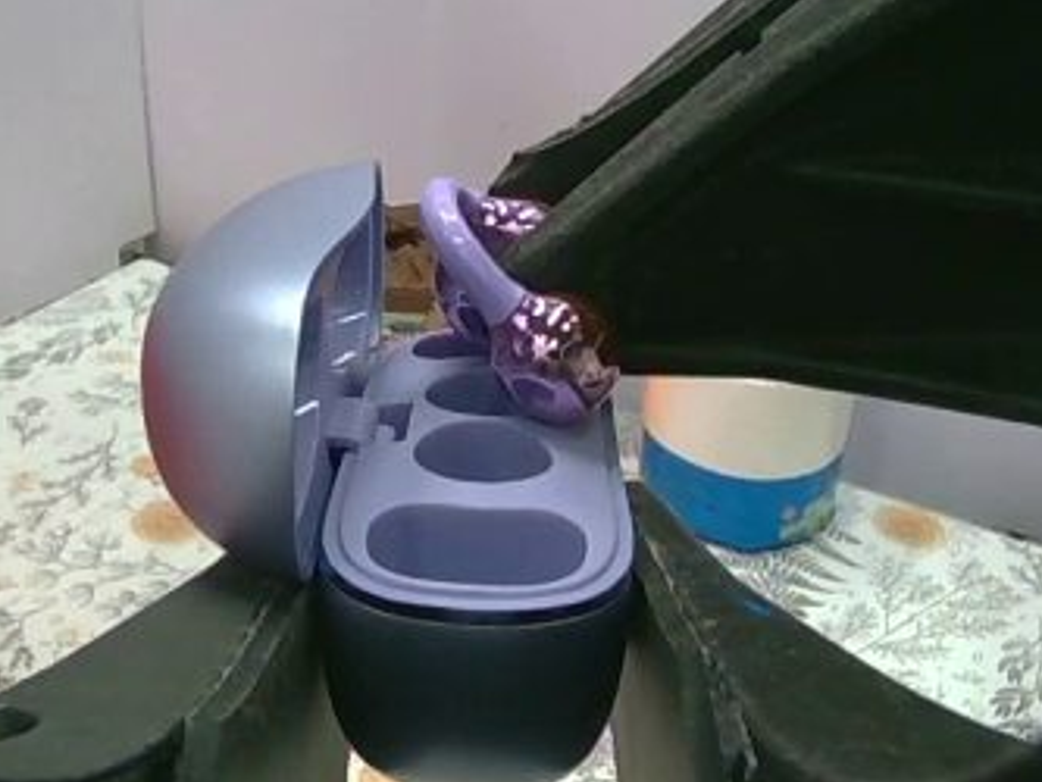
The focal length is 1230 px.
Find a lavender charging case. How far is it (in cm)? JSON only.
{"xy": [452, 527], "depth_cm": 10.7}
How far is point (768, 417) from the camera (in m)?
0.63
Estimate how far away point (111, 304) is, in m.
0.87
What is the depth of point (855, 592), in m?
0.65
